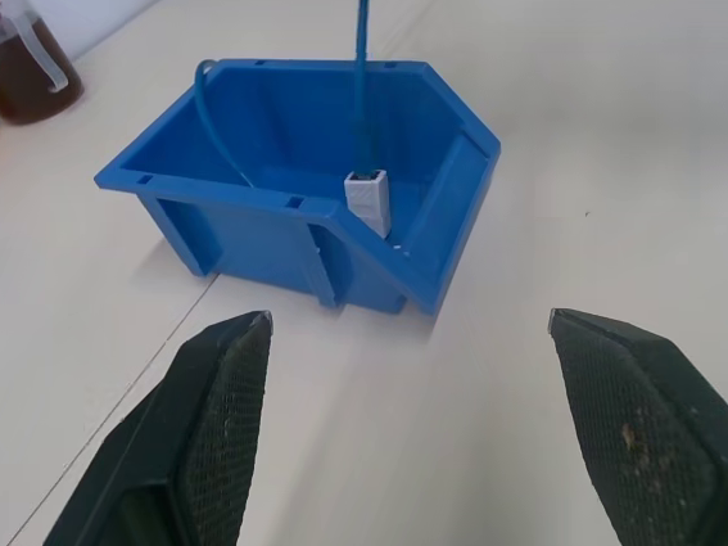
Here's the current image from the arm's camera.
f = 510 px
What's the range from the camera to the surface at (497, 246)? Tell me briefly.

Somewhere near 28.1 cm.

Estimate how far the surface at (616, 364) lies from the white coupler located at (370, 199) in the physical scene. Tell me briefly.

Roughly 22.3 cm.

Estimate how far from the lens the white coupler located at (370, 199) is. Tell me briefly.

It's about 28.9 cm away.

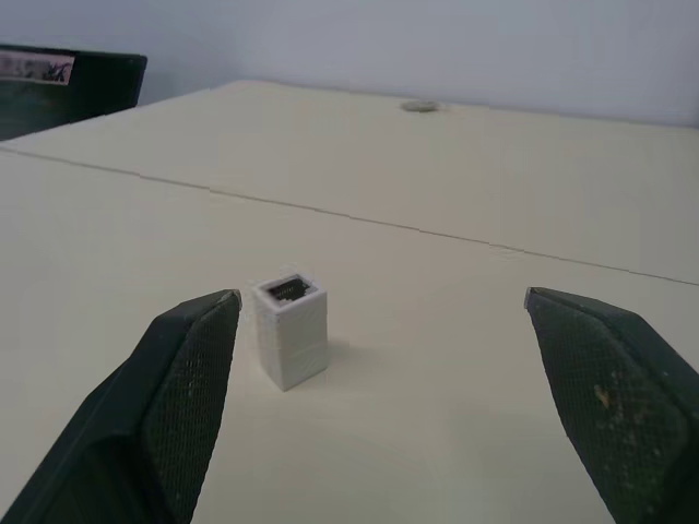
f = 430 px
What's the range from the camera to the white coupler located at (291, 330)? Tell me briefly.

Somewhere near 14.9 cm.

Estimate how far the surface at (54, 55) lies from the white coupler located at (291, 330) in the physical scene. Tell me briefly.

Roughly 86.4 cm.

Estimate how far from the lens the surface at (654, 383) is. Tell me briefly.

It's about 6.1 cm away.

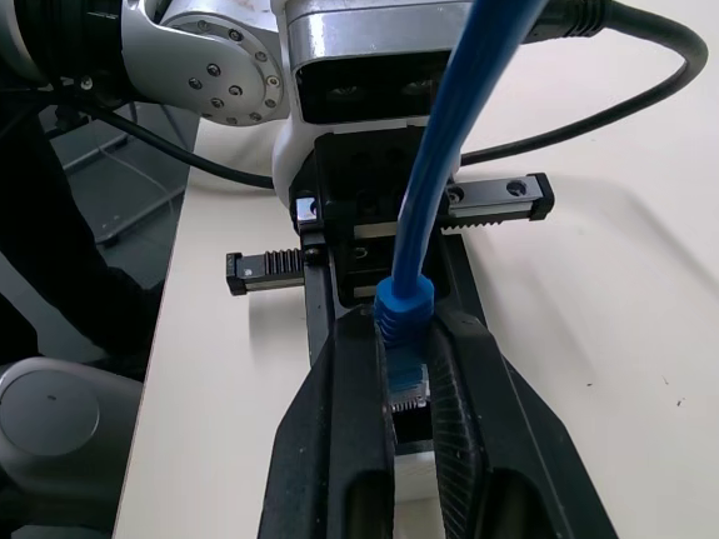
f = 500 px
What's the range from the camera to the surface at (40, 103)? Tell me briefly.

Somewhere near 21.7 cm.

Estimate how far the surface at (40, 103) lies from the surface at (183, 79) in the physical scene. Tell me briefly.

Roughly 7.2 cm.

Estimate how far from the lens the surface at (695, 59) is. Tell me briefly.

It's about 14.6 cm away.

